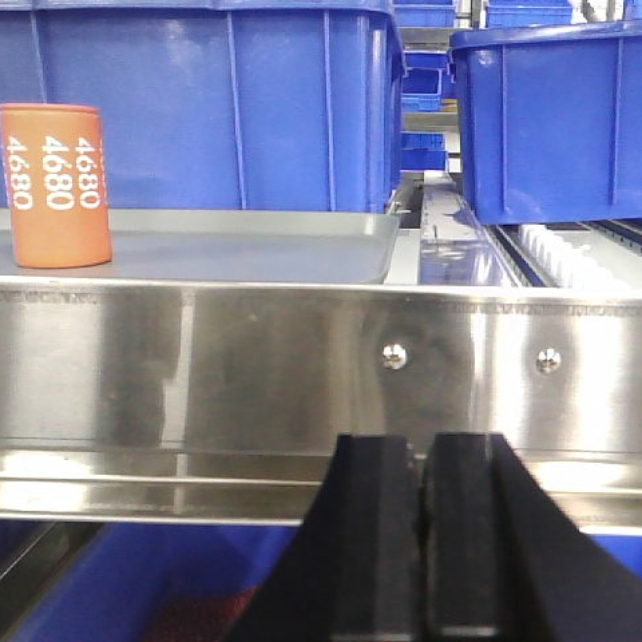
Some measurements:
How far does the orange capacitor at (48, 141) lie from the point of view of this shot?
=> About 323 millimetres.
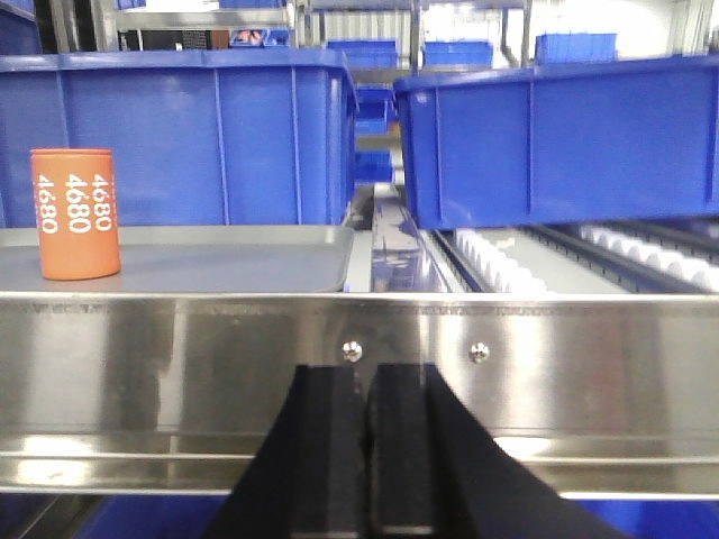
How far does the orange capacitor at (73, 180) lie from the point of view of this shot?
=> About 339 millimetres.
